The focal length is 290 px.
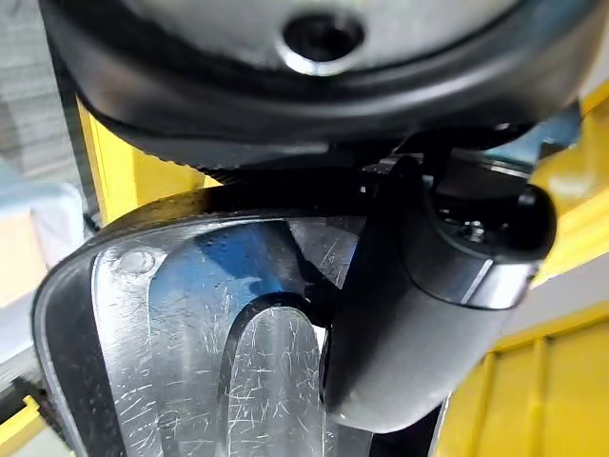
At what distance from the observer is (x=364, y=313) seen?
77mm

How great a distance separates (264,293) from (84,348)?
7.1 cm

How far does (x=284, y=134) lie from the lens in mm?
57

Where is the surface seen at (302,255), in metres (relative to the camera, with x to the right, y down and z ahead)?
(-0.007, 0.007, 0.123)

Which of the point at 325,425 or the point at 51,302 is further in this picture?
the point at 325,425

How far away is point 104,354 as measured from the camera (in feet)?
0.400

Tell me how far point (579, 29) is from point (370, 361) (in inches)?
3.02

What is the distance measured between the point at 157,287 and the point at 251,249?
43mm

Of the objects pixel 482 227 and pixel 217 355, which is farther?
pixel 217 355

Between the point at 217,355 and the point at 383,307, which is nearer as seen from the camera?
the point at 383,307

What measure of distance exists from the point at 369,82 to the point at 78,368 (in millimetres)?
140

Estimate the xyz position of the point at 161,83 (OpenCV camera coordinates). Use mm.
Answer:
(-29, -29, 52)

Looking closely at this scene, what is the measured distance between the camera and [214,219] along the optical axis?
88mm

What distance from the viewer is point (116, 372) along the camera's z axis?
0.127 m

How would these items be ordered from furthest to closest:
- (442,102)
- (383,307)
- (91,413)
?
(91,413)
(383,307)
(442,102)

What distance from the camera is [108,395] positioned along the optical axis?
125 millimetres

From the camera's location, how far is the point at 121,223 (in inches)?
3.96

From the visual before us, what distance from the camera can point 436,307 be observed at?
60 millimetres

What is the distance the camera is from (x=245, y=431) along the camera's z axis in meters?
0.145

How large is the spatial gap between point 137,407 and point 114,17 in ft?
0.502

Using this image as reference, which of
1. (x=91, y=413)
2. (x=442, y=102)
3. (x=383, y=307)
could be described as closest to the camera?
(x=442, y=102)

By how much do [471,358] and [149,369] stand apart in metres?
0.135

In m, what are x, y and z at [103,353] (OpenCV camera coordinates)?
(-0.091, 0.048, 0.121)
